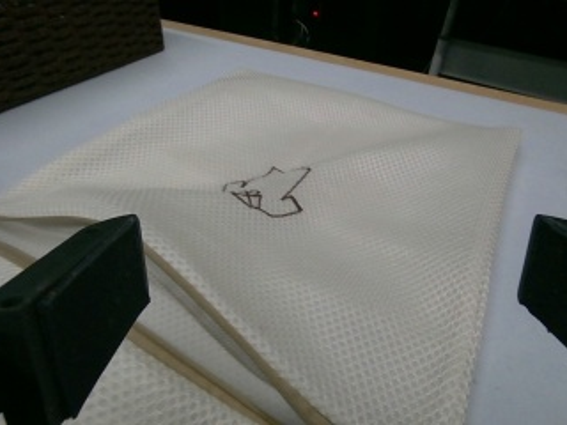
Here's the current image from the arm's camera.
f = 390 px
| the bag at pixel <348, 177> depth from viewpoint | 28 cm |
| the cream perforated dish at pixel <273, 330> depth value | no cream perforated dish in view |
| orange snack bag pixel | can't see any orange snack bag |
